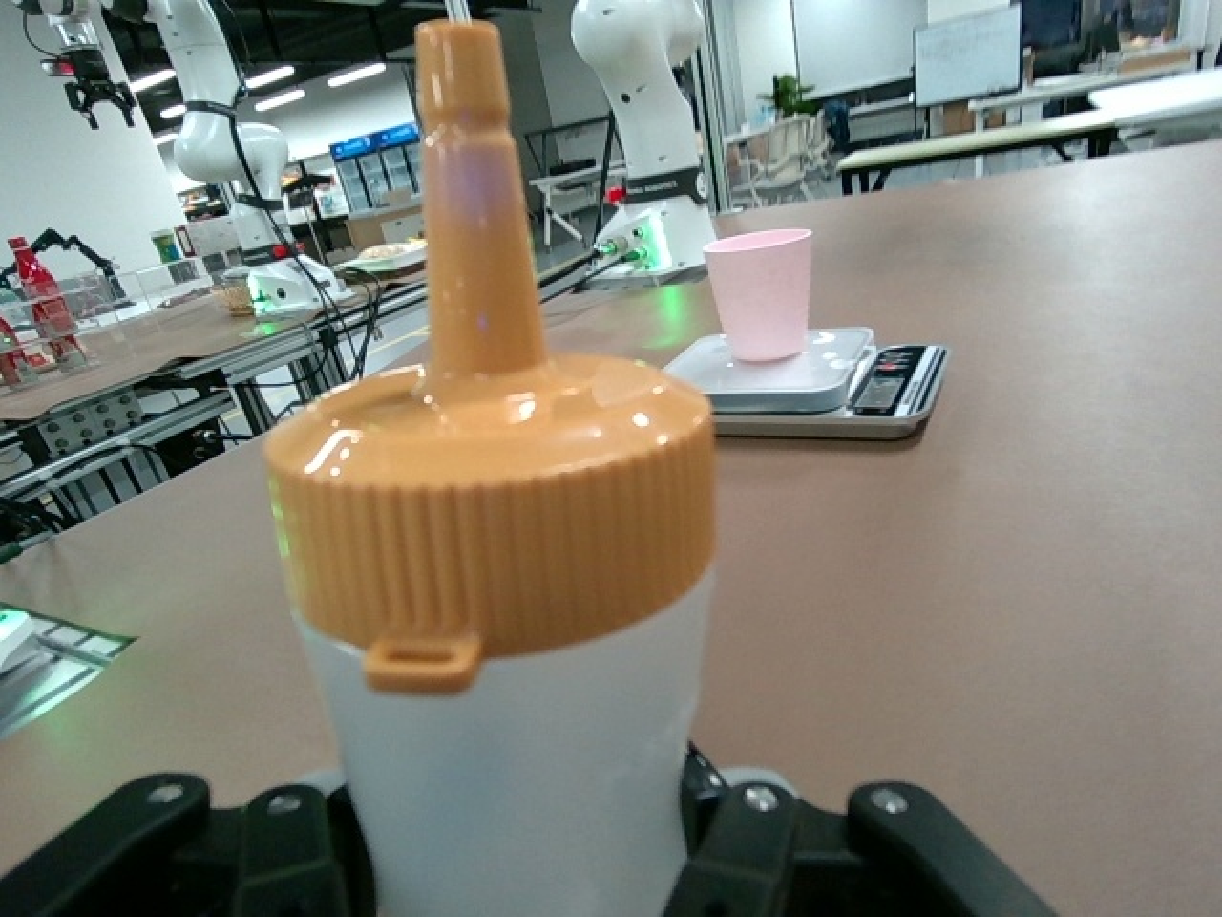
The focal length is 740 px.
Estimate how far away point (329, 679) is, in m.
0.079
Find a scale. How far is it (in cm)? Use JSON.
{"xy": [846, 390], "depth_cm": 48.8}
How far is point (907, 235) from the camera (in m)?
1.052
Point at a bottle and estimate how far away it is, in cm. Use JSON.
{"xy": [493, 511], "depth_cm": 7.1}
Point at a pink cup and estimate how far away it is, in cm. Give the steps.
Location: (757, 268)
Edge pixels: (716, 304), (808, 288)
Size in the image = √((808 − 716)² + (304 − 288)²) = 93 px
Real size ≈ 6.6 cm
Distance = focal length × real size ÷ size in the image = 740 × 6.6 ÷ 93 = 52.5 cm
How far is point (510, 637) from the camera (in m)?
0.075
